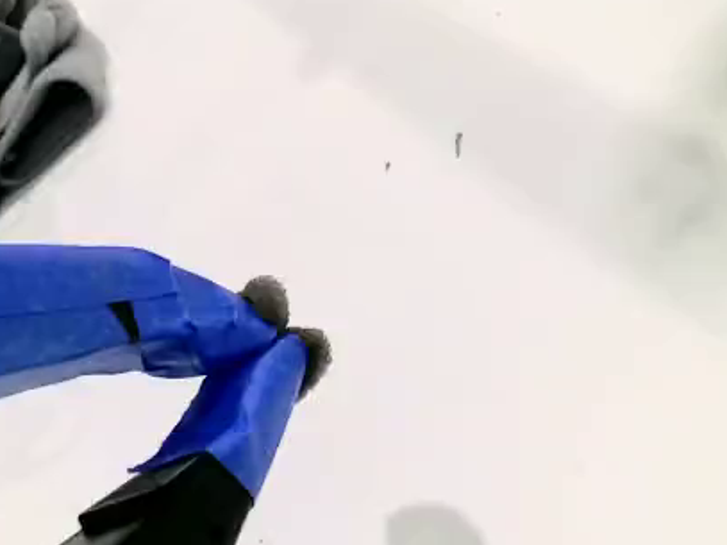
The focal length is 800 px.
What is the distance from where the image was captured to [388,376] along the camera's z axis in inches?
7.71

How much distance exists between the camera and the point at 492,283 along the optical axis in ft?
0.632

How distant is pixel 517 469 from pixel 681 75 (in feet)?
0.317

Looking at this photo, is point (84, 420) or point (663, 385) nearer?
point (663, 385)

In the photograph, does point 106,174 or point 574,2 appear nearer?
point 574,2

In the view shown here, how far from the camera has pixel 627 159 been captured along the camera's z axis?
18.5cm

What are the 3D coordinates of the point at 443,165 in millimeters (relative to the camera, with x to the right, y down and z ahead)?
(22, -29, 217)

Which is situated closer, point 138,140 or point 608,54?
point 608,54

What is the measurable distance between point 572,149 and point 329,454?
9.4 cm

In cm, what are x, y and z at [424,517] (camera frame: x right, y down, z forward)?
(1.3, 5.2, 17.4)

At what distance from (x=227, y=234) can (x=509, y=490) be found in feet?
0.404

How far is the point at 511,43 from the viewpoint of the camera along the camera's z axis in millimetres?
221

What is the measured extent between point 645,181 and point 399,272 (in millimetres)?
64

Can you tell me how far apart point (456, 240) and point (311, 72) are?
0.317 feet

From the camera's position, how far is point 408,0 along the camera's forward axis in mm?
257

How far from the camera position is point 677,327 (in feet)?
0.536

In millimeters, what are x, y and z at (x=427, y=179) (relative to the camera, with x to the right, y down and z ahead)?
(17, -25, 218)

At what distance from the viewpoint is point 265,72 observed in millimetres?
283

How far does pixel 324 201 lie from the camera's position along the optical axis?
9.31 inches

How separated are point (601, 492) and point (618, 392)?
0.066ft

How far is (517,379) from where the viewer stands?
7.01 inches
